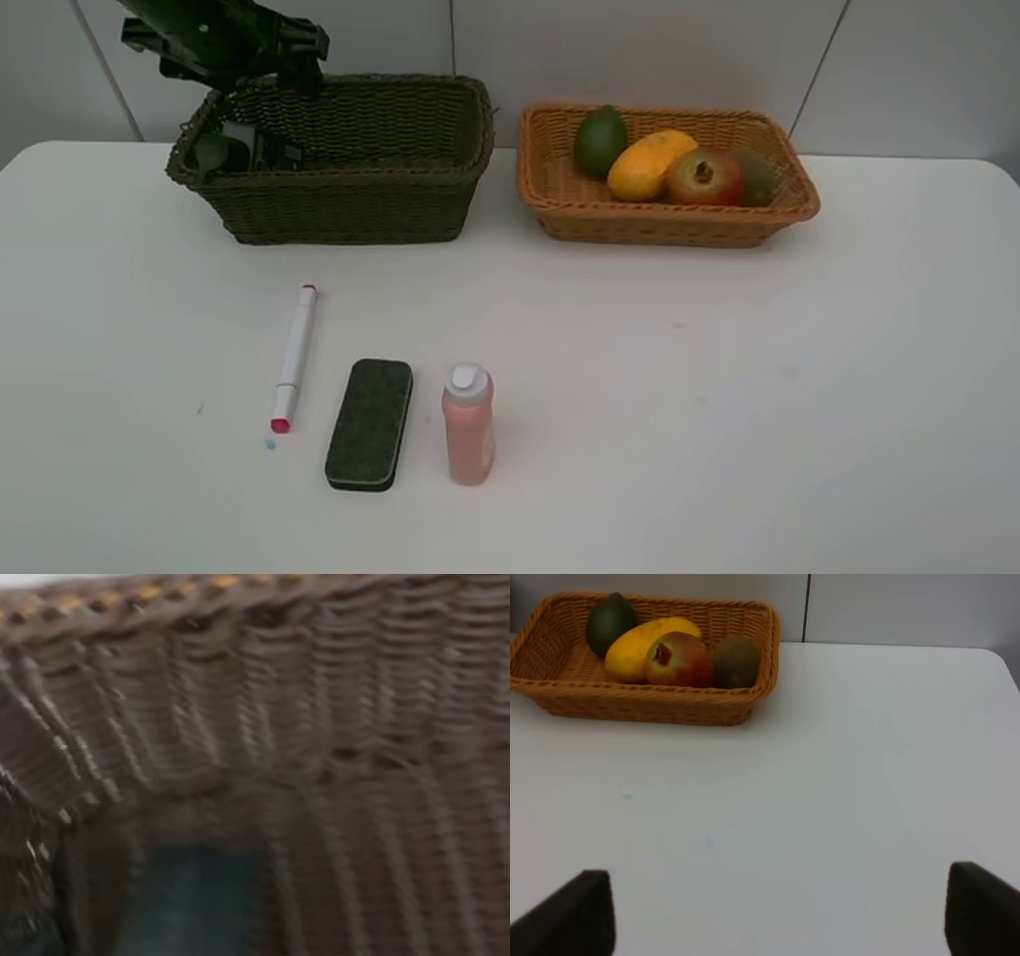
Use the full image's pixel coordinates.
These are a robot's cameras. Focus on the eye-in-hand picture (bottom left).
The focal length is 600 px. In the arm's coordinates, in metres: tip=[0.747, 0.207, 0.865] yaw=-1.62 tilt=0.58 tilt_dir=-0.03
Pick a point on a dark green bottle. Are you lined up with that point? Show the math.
Dark green bottle: pixel (179, 949)
Spot straight below the gripper: (287, 910)
Offset right in the image ~ -0.029 m
Offset up in the image ~ -0.005 m
Image right, in the arm's axes = (cos(yaw), sin(yaw)) = (cos(-1.62), sin(-1.62)) = (-0.049, -0.999)
Image up, in the arm's axes = (-sin(yaw), cos(yaw)) = (0.999, -0.049)
Move = offset right * image right + offset up * image up = -0.029 * (-0.049, -0.999) + (-0.005) * (0.999, -0.049) = (-0.004, 0.029) m
Goal = tip + move = (0.747, 0.207) + (-0.004, 0.029) = (0.743, 0.236) m
Distance to move = sqrt((-0.004)**2 + 0.029**2) = 0.029 m
Lined up (within 0.02 m)? 0.029 >= 0.02, so no
